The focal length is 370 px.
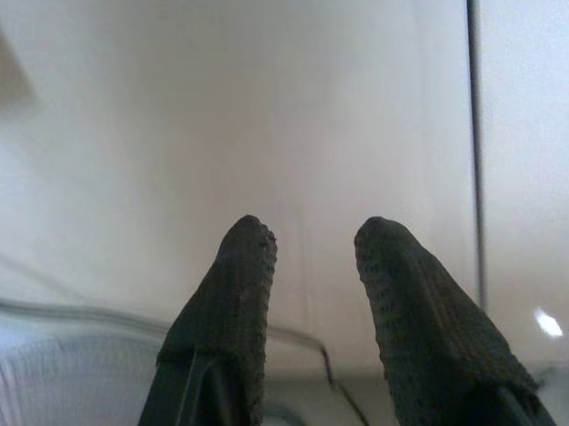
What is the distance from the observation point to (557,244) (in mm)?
292

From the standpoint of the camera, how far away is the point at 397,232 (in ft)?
0.277

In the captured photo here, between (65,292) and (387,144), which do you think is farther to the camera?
(65,292)

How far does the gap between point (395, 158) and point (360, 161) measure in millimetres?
22

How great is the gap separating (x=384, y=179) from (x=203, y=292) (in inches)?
7.73

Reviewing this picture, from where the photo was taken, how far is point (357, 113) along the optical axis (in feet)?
0.661

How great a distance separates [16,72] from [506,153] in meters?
0.277

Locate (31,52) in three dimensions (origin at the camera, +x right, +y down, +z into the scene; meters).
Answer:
(-0.124, -0.079, 0.180)

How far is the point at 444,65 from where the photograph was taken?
174mm

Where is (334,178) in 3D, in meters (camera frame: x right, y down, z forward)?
(0.034, -0.023, 0.247)

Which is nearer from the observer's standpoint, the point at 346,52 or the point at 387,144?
the point at 346,52

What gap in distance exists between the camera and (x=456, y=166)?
230 millimetres

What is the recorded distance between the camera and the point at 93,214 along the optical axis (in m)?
0.294

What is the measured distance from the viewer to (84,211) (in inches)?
11.47

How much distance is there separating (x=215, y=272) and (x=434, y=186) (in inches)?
8.24

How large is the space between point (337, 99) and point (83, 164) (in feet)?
0.573

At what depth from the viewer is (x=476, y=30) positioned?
0.159 meters

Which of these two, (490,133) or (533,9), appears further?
(490,133)

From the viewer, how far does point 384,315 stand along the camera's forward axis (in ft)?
0.255

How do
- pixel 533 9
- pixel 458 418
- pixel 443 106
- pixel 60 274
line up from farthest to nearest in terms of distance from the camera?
pixel 60 274 > pixel 443 106 > pixel 533 9 > pixel 458 418

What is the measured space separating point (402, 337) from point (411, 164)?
0.596ft

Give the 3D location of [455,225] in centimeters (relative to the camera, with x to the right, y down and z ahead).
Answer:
(13.2, 1.0, 28.0)

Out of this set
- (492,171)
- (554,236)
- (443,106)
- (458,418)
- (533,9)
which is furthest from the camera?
(554,236)
